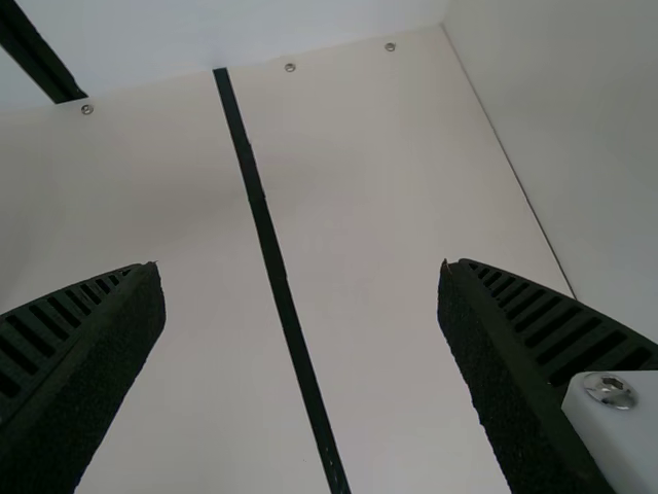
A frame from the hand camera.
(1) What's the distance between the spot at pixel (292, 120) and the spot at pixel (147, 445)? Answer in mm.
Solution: 387
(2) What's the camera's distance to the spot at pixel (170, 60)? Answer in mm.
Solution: 484
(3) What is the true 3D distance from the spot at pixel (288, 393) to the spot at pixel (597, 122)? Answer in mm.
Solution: 389
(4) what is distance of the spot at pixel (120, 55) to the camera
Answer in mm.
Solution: 457
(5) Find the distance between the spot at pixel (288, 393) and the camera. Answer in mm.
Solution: 401
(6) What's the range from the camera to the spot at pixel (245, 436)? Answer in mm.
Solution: 386
